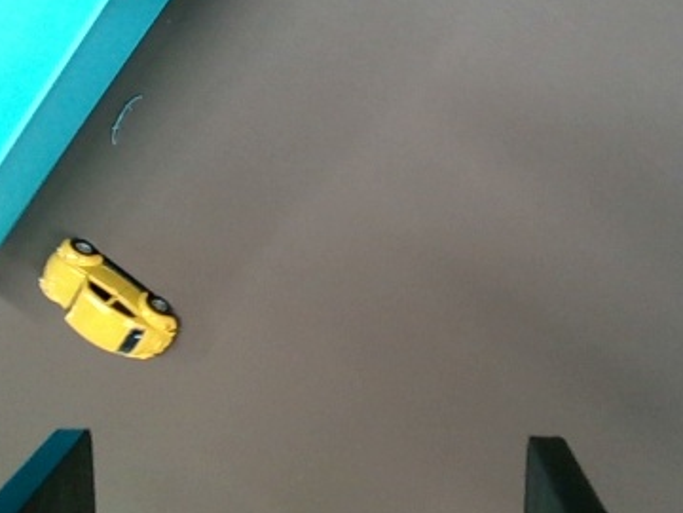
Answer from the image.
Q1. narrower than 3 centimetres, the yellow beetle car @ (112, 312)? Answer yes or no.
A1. No

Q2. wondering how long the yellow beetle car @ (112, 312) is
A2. 10.5 centimetres

